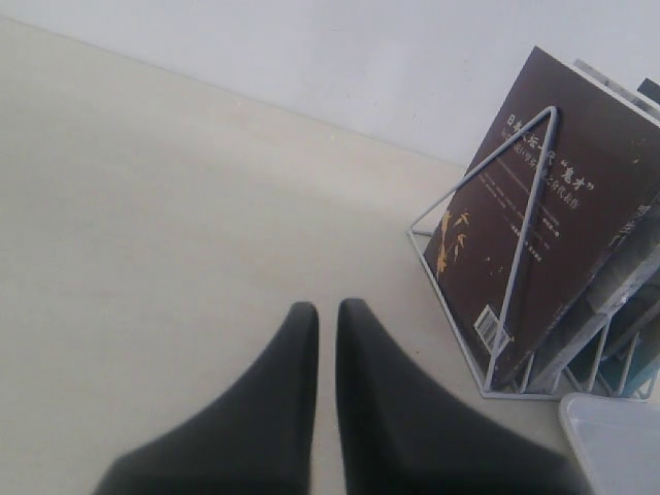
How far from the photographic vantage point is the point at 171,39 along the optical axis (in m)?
0.64

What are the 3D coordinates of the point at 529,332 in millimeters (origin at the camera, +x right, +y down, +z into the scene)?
(140, 75, 356)

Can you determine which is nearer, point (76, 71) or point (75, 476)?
point (75, 476)

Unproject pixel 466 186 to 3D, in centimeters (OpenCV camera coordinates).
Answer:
(12.2, -3.4, 44.9)

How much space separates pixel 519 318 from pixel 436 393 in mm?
317

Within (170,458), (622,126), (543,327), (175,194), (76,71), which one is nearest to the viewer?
(170,458)

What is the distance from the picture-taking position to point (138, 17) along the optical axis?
630 millimetres

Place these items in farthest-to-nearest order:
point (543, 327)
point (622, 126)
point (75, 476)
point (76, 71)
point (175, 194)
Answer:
point (76, 71) > point (175, 194) > point (543, 327) > point (622, 126) > point (75, 476)

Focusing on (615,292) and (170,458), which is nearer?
(170,458)

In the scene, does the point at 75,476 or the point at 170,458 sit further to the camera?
the point at 75,476

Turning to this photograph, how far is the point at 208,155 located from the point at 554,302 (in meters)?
0.35

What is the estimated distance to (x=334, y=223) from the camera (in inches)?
19.62

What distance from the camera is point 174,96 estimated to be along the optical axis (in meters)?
0.61

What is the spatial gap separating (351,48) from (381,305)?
362mm

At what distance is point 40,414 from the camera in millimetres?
270

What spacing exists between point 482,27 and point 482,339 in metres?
0.40

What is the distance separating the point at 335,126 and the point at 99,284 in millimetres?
428

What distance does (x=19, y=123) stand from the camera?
46.3 cm

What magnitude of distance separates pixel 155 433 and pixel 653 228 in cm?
30.2

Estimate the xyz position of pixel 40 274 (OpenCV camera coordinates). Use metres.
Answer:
(-0.190, 0.033, 0.339)

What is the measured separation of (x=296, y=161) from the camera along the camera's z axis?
1.906 feet

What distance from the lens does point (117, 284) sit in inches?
13.94

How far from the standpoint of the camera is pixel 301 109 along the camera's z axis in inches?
27.17
